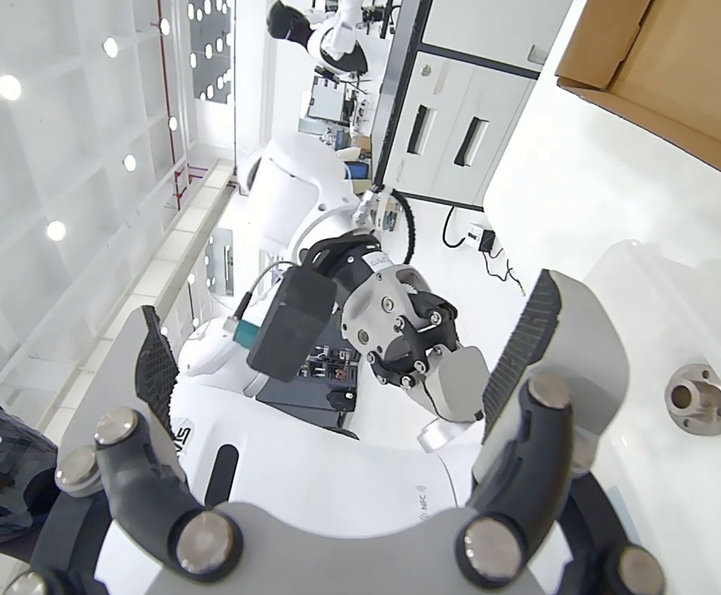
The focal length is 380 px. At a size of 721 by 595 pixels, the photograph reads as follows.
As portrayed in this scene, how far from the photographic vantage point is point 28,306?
443.0cm

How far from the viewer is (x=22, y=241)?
4174 millimetres

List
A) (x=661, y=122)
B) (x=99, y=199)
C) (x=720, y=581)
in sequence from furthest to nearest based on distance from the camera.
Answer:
1. (x=99, y=199)
2. (x=661, y=122)
3. (x=720, y=581)

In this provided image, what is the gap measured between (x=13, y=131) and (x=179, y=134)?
305.6cm

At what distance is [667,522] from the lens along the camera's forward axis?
1.001ft

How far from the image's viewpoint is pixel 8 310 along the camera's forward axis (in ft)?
13.604

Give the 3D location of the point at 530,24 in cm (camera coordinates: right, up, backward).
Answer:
(35.5, 57.6, -75.9)

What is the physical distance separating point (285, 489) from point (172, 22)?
744.6 cm

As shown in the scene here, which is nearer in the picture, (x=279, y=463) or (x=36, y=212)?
(x=279, y=463)

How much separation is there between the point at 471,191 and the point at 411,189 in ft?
0.576

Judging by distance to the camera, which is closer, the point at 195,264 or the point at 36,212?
the point at 36,212

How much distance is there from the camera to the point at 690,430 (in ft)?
0.954

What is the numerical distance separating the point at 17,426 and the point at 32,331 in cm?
545.9

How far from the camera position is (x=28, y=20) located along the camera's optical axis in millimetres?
3518

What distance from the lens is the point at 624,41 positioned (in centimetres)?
40.9

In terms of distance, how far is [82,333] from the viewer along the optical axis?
17.482ft

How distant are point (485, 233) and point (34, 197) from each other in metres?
4.994

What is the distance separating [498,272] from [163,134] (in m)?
6.410

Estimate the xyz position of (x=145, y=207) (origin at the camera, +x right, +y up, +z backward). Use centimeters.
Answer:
(-355.5, 146.5, -607.9)

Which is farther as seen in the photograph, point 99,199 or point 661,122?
point 99,199

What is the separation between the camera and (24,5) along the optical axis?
11.236 ft

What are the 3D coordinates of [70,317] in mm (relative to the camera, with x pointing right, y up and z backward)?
(-3948, -274, -5029)

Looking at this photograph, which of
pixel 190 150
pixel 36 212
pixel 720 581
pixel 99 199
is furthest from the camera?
pixel 190 150
